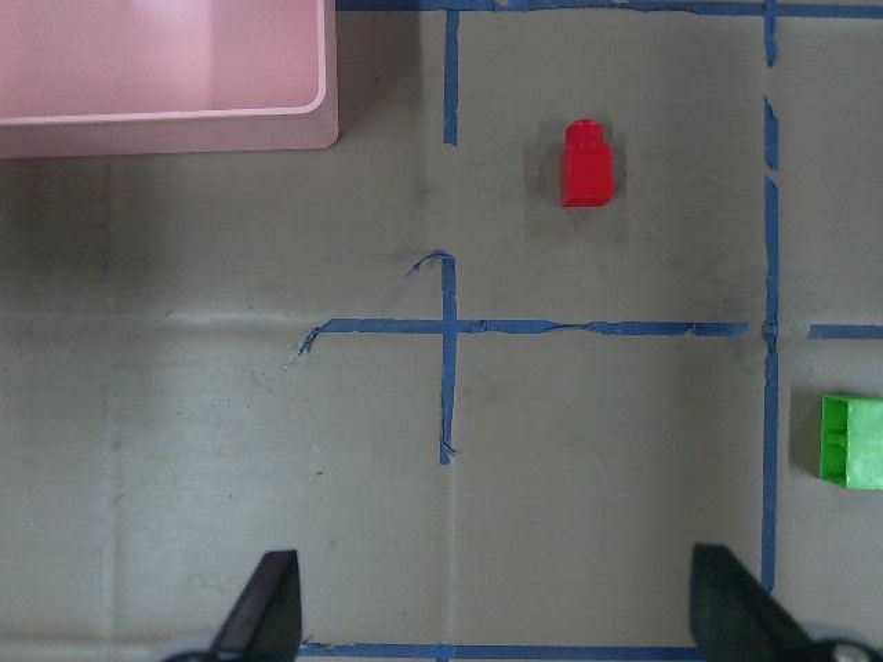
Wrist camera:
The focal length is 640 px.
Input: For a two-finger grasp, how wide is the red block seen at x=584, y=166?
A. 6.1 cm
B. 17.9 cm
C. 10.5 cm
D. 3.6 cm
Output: D
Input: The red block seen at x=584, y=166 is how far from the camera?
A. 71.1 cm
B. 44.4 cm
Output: B
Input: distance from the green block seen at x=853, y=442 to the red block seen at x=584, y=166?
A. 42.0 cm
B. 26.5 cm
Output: B
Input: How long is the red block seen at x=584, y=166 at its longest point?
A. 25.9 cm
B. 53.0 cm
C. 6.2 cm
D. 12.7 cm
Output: C
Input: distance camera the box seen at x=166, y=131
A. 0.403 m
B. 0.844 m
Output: A
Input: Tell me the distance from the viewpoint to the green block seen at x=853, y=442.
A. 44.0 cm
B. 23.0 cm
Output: A
